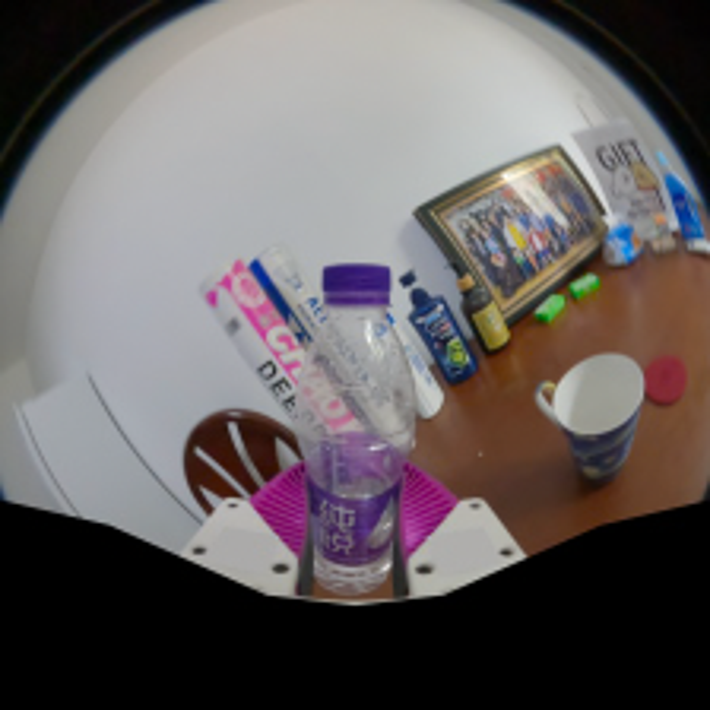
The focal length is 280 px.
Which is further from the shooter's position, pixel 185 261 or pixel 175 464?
pixel 175 464

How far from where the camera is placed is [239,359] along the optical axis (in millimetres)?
702

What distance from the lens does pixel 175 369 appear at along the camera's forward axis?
0.71m

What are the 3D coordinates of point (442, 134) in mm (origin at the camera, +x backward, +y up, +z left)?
(-534, 585, -228)

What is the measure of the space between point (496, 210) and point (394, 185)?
10.13 inches

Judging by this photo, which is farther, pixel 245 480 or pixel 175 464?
pixel 175 464

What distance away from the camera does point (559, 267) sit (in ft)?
1.77

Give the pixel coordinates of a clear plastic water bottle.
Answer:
[359, 413]

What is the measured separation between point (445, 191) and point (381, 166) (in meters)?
0.17

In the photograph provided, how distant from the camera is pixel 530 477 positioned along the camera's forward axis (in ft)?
0.80

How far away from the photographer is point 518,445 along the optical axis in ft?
0.98

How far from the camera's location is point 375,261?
2.069 ft

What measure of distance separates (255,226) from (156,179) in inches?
17.64

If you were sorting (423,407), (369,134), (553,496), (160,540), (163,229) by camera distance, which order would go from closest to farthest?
(553,496) < (423,407) < (369,134) < (163,229) < (160,540)

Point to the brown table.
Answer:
(651, 334)

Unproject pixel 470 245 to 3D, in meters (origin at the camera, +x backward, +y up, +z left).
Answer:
(-0.566, 0.248, -0.262)

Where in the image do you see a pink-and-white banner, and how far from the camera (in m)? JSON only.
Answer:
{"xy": [267, 331], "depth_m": 0.295}

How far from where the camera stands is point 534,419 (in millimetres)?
312

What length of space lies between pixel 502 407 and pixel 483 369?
0.465 ft

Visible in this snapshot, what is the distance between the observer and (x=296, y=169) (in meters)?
0.57
